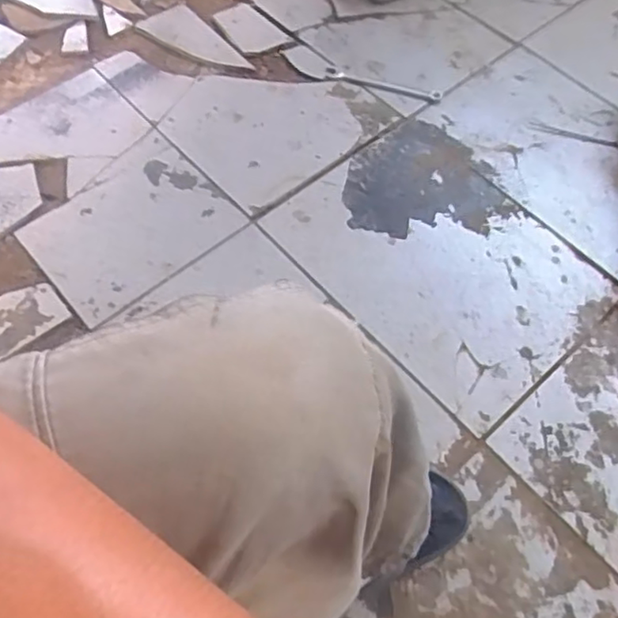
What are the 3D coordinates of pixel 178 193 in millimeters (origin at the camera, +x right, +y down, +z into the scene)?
(-182, -161, 880)

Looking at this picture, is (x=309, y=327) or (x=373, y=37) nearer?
(x=309, y=327)

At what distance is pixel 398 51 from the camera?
1.008m

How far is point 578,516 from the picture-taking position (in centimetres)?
67.6

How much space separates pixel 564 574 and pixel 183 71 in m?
0.870

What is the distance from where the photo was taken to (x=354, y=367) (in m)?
0.229

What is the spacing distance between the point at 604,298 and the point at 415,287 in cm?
23.7

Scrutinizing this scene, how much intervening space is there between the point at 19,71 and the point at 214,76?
0.307 m

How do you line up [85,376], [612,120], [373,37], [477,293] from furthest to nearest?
[373,37] > [612,120] > [477,293] > [85,376]

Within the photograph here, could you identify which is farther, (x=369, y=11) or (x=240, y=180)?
(x=369, y=11)

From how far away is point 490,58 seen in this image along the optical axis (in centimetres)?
100.1

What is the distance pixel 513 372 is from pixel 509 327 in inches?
2.38

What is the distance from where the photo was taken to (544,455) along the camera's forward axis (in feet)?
2.320

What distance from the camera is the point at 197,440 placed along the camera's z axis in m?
0.201

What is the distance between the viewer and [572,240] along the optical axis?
85.0 centimetres

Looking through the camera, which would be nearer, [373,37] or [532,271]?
[532,271]

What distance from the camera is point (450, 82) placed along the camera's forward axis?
3.227ft

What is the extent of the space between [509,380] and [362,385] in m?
0.568

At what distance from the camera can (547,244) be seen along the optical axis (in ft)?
2.777

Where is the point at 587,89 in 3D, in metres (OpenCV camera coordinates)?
(0.413, -0.325, 0.931)

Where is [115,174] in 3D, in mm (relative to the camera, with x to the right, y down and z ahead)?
(-273, -190, 888)

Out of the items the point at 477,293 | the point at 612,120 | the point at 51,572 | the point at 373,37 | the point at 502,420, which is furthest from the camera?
the point at 373,37

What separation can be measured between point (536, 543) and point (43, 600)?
619mm
